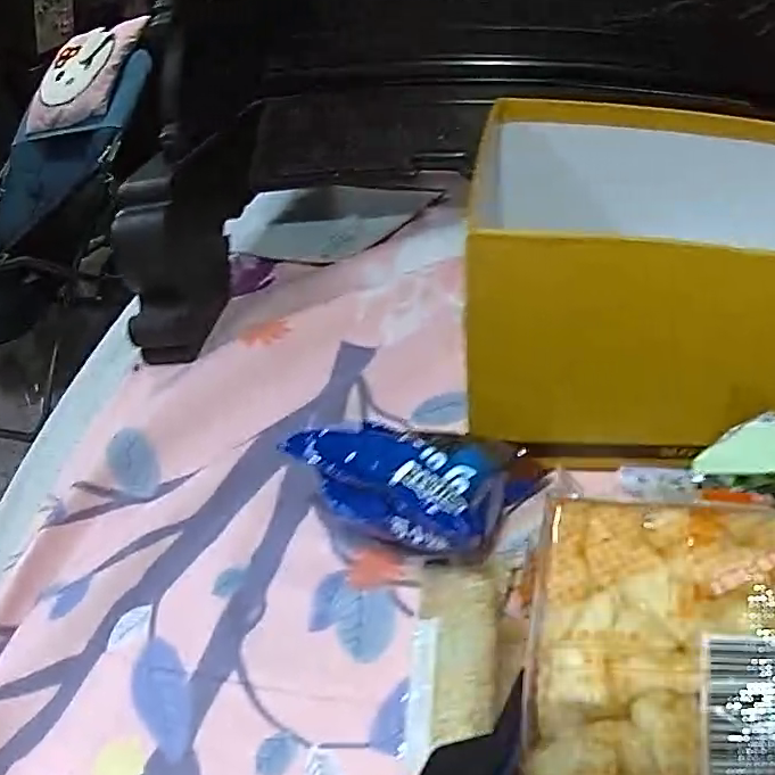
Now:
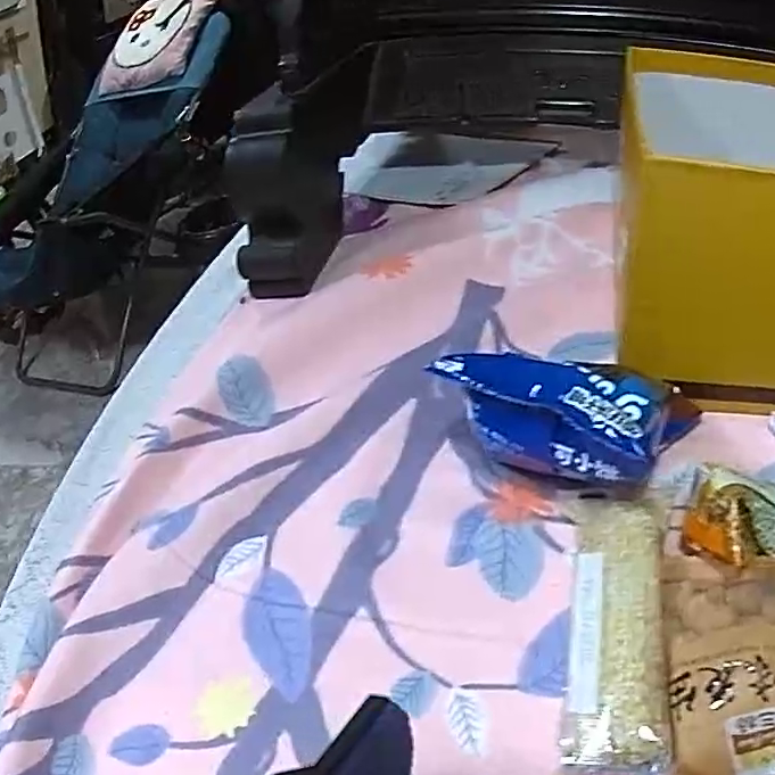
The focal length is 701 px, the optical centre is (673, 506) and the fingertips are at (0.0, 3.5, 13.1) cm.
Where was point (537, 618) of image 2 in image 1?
[387, 680]
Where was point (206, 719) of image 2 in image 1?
out of view
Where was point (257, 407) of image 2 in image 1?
[144, 479]
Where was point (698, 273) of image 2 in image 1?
[534, 340]
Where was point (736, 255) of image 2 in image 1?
[566, 320]
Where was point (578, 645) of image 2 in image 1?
[413, 708]
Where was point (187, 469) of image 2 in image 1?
[82, 541]
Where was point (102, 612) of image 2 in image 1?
[12, 680]
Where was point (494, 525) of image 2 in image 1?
[351, 591]
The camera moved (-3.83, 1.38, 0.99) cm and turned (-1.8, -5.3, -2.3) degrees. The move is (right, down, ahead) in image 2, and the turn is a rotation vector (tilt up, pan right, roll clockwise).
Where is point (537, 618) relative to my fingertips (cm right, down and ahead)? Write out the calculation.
Match in image 1: (387, 680)
Lens distortion: too large to triangulate
Depth by eye ≈ 24.1 cm
Right of the camera = (x - centre x) · depth / focal length = (537 - 673) · 24.1 / 701 = -4.7 cm
Down from the camera = (y - centre y) · depth / focal length = (618 - 506) · 24.1 / 701 = 3.9 cm
From the fingertips = (right, down, depth) - fingertips = (-4.7, 3.9, 24.1) - (0.0, 3.5, 13.1) = (-4.7, 0.4, 11.0) cm
If I closed now, would that point be between the fingertips? no
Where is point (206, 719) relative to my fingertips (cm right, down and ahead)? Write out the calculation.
Match in image 1: out of view, so can't triangulate
Depth by eye ≈ 19.2 cm
Right of the camera ≈ -15.9 cm
Down from the camera ≈ 7.3 cm
From the fingertips = (right, down, depth) - fingertips = (-15.9, 7.3, 19.2) - (0.0, 3.5, 13.1) = (-15.9, 3.8, 6.1) cm
If I closed now, would that point be between the fingertips? no
